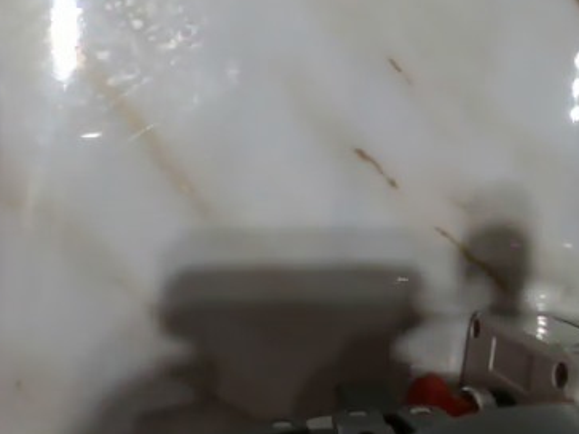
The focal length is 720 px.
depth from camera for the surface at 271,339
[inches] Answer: 10.5 in.
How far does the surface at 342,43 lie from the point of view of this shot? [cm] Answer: 26.2 cm.
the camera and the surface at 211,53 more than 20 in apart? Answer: No.
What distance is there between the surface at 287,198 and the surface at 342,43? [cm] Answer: 5.9 cm.
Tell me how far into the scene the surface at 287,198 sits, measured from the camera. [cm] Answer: 26.3 cm.
